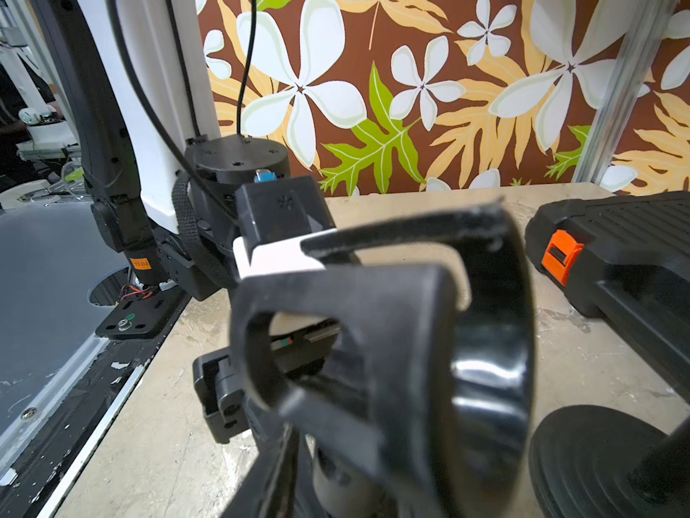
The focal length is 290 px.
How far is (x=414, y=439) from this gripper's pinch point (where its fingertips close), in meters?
0.069

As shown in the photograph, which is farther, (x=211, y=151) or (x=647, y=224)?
(x=647, y=224)

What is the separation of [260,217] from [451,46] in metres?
0.586

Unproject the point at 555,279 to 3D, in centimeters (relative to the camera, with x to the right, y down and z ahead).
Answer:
(25.5, 2.4, 35.4)

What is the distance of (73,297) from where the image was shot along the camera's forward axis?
38.9cm

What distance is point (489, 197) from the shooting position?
1.849 feet

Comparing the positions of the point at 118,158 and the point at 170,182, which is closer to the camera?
the point at 170,182

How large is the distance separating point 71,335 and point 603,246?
1.912ft

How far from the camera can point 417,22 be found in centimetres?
50.0

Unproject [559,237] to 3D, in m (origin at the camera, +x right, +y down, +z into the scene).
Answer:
(0.242, -0.022, 0.329)

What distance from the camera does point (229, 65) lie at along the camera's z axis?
1.733 ft

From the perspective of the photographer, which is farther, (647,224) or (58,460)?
(647,224)

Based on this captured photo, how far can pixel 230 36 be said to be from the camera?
0.505m

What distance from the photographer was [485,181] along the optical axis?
2.150ft

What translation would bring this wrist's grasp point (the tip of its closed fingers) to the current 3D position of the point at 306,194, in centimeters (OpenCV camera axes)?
(-1.4, -7.3, 1.0)

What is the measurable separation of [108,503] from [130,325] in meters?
0.172

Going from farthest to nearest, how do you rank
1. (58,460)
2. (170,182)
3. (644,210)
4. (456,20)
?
(456,20), (644,210), (58,460), (170,182)

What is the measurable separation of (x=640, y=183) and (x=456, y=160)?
32.5cm

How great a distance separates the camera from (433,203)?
56.0 centimetres

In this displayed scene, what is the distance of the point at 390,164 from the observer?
63.1 cm

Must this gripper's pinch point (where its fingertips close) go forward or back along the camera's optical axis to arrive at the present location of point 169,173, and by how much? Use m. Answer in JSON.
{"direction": "forward", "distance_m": 0.103}

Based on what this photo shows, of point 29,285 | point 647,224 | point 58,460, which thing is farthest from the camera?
point 29,285

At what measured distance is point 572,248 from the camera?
0.311 meters

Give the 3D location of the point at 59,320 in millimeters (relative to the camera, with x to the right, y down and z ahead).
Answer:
(-354, 70, 356)

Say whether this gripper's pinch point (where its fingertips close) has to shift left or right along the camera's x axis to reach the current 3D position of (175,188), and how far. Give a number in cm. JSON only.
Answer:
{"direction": "left", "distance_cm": 11.1}

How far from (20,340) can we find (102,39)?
0.340m

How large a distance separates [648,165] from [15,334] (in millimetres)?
980
